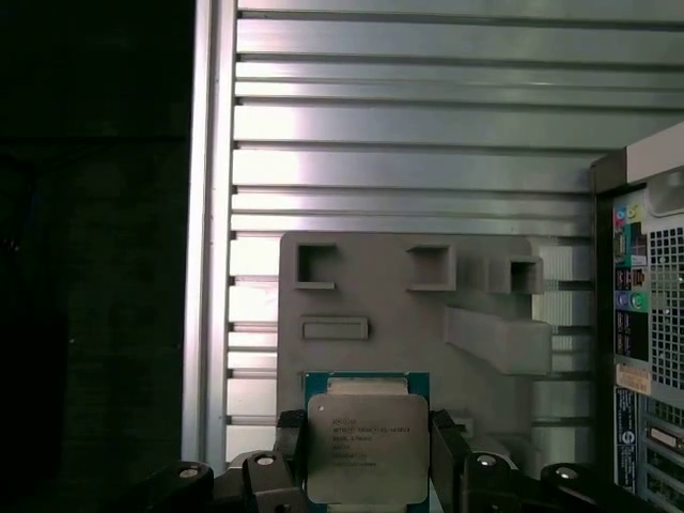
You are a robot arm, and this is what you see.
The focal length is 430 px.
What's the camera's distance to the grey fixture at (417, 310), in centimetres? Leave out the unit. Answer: 36.2
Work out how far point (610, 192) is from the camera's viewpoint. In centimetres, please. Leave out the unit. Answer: 34.7
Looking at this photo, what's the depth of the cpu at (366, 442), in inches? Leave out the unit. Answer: 5.8
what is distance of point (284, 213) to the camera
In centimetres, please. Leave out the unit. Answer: 37.3
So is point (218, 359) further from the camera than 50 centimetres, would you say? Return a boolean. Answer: false
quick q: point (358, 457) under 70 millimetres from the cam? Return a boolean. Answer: false
